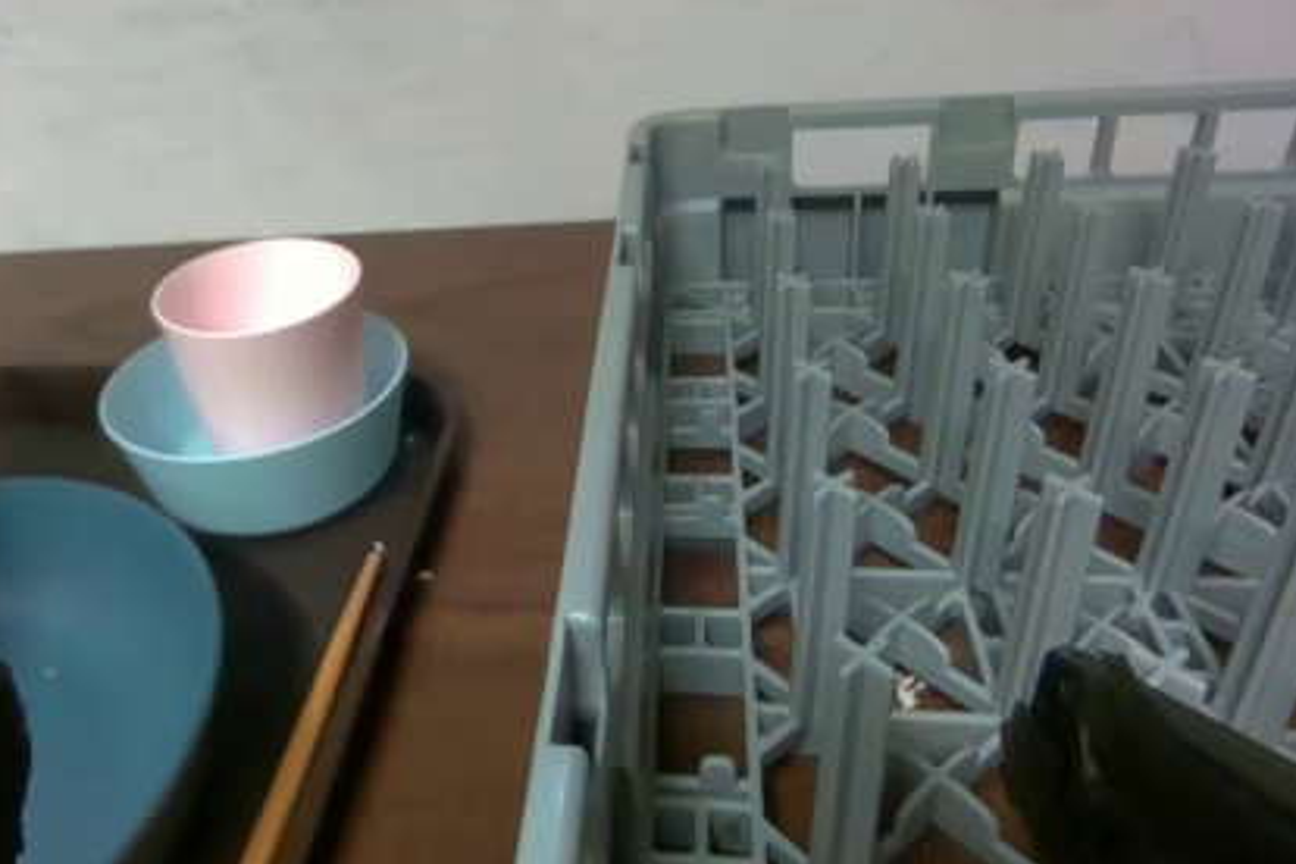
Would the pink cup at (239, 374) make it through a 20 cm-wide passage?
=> yes
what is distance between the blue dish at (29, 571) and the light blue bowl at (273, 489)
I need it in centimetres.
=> 8.3 cm
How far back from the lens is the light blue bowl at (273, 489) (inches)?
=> 14.3 in
